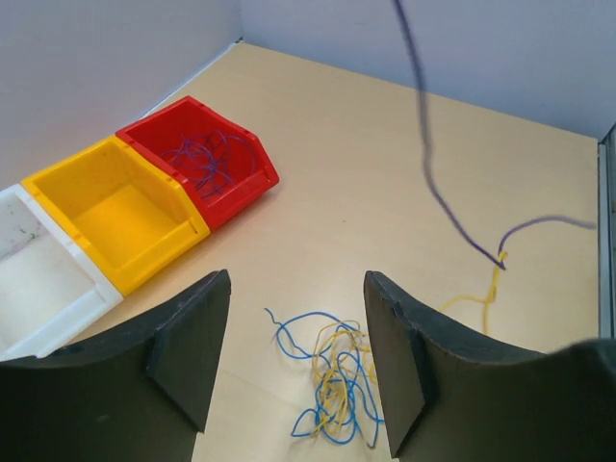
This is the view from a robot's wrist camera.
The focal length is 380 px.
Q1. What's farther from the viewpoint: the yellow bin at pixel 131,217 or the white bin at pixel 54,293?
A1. yellow bin

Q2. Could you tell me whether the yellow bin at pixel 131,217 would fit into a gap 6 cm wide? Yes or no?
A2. no

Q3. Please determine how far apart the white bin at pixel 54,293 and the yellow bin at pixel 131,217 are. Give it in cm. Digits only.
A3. 12.7

